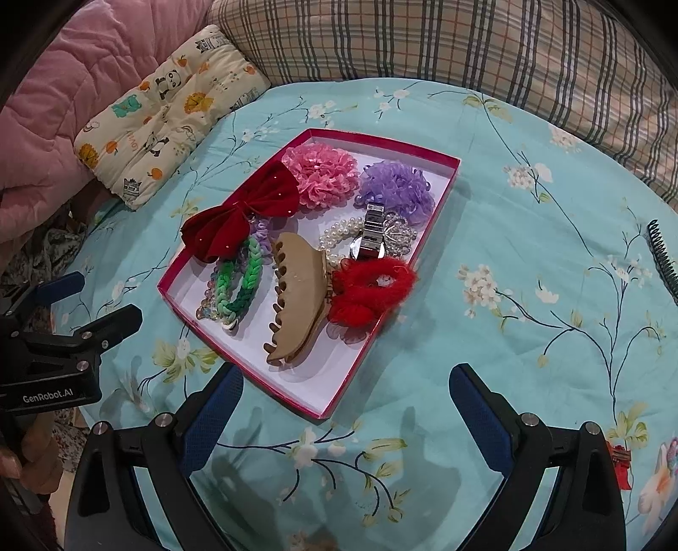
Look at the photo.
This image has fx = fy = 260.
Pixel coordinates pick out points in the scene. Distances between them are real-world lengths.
The segment joining the point at (193, 91) and the point at (232, 114) has a length of 5 inches.
Measured from the camera, the farther of the point at (370, 259) and the point at (443, 104) is the point at (443, 104).
The point at (135, 275) sits 11 inches from the camera.
Measured from the camera, the point at (287, 253) sits behind the point at (461, 404) by 5 inches.
Looking through the camera, the point at (232, 114) is about 17 inches away.
The point at (193, 91) appears at a camera distance of 15 inches.
A straight line from the point at (443, 104) to the point at (287, 253) would be 13 inches long.
